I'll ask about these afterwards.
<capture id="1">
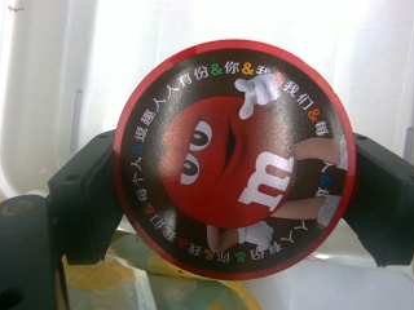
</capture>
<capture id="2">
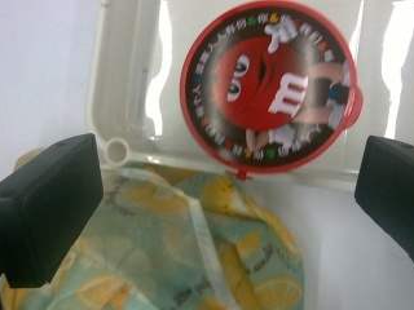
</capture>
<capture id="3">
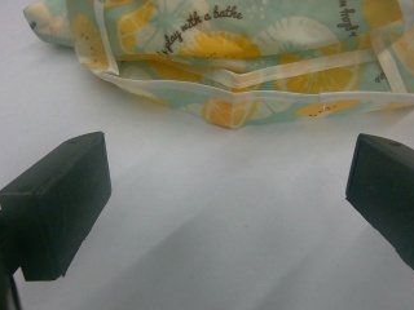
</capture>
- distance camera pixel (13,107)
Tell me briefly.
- 170mm, roughly.
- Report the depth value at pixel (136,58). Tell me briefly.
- Maybe 163mm.
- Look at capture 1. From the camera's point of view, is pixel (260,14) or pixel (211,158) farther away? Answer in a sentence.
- That would be pixel (260,14).
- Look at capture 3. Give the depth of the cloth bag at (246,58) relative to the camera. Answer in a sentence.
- Its depth is about 137mm.
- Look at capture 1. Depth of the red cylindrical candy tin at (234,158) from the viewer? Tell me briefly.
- Somewhere near 77mm.
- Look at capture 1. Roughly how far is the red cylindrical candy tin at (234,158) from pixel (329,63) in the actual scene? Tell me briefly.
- Close to 102mm.
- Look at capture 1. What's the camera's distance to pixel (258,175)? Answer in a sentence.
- It's about 77mm away.
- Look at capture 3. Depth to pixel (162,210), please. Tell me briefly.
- Approximately 126mm.
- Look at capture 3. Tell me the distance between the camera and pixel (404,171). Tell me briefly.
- Somewhere near 72mm.
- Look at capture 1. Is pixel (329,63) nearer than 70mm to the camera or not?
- no
